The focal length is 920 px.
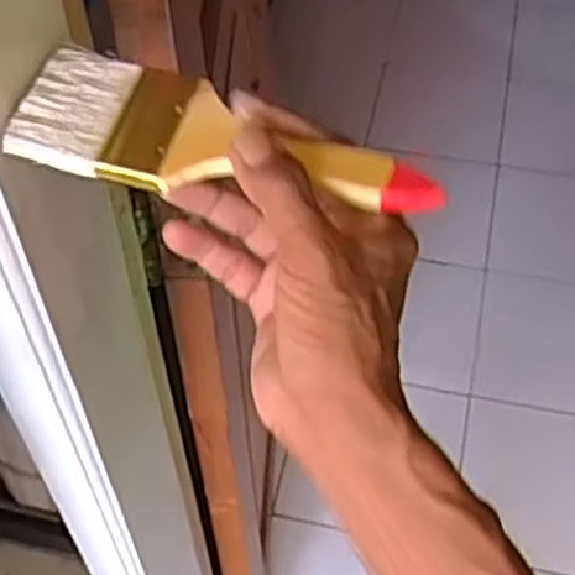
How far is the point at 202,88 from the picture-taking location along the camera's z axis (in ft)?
1.301

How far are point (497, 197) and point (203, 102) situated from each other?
1.822 m

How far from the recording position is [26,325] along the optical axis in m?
0.467

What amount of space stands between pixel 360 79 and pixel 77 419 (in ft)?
6.090

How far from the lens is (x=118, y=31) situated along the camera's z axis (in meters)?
0.484

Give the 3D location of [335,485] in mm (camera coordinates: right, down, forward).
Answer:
(19, 76, 356)

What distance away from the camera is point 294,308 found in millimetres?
351

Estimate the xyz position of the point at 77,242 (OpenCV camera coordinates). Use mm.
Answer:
(-113, -24, 491)

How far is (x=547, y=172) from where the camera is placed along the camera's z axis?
6.932ft

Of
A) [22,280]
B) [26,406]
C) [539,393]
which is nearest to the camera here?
[22,280]

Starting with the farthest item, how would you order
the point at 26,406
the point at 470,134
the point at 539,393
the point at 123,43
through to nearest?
the point at 470,134 → the point at 539,393 → the point at 26,406 → the point at 123,43

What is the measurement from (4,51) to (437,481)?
0.814 ft

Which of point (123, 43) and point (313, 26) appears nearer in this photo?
point (123, 43)

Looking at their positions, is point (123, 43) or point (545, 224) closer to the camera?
point (123, 43)

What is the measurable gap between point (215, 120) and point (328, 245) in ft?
0.260

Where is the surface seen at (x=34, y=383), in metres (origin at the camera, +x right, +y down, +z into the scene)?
(-0.142, 0.054, 0.512)

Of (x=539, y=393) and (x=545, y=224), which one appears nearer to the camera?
(x=539, y=393)

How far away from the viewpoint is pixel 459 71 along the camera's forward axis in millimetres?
2241

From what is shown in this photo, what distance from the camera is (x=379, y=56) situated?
227.7 centimetres

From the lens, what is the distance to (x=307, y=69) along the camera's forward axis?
7.796ft

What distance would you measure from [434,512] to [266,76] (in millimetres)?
972

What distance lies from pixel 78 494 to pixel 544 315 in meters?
1.319

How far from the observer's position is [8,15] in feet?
1.242
